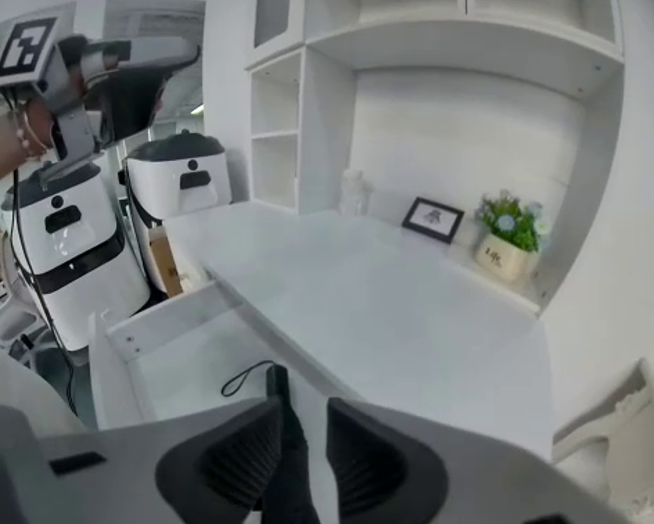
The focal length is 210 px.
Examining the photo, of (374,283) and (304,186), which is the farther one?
(304,186)

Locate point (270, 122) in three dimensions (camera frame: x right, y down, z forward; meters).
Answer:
(-0.206, -0.550, 0.739)

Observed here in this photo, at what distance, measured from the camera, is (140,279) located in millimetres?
862

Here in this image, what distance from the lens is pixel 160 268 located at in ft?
2.261

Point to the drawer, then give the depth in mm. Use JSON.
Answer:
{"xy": [182, 355], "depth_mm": 308}

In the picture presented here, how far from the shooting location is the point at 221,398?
25.6 centimetres

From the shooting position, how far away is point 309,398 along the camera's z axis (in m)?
0.280

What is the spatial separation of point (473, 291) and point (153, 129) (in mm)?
7702

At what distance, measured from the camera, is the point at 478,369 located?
0.211 metres

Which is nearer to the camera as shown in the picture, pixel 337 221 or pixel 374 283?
pixel 374 283

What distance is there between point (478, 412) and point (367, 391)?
12.8 centimetres

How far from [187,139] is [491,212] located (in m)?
1.219

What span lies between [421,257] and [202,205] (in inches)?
41.41

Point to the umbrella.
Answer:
[284,495]

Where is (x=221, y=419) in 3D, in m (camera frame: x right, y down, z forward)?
(-0.043, 0.064, 0.064)

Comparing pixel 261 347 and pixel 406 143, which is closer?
pixel 261 347

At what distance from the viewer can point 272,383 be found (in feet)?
0.834

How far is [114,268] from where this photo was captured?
2.306 feet

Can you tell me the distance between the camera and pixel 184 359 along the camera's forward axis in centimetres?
30.2
